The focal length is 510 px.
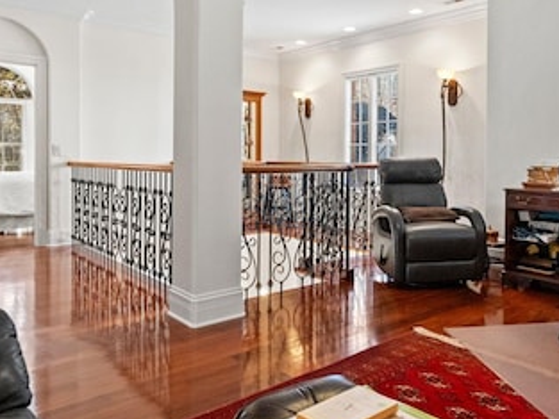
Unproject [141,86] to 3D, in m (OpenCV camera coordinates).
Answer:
(-1.89, -1.76, 7.29)

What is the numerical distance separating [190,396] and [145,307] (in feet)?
4.93

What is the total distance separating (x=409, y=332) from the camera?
3.24 metres

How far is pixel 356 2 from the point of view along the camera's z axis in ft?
19.0

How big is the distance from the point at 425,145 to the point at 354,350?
4251 mm

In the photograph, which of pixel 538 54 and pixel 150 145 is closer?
pixel 538 54

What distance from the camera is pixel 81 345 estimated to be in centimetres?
327

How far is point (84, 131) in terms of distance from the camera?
6.82 metres

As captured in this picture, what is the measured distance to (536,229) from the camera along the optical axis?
413 cm

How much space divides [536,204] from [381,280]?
1463 millimetres

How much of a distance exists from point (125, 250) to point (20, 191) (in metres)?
3.02

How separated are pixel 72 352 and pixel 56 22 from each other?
473 centimetres

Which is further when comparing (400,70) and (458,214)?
(400,70)

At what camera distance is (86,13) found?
645cm

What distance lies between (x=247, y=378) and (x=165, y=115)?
18.2 feet

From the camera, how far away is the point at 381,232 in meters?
4.46

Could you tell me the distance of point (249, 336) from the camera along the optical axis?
3285 millimetres

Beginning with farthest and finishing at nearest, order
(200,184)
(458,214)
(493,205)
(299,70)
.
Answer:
(299,70)
(493,205)
(458,214)
(200,184)

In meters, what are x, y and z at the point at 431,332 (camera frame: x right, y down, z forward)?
(0.97, 0.76, 3.22)

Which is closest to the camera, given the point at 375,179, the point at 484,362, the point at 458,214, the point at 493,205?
the point at 484,362

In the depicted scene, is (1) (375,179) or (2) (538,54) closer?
(2) (538,54)

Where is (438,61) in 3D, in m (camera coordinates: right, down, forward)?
(2.09, -1.94, 6.30)

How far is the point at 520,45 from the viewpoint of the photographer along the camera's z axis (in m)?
4.62
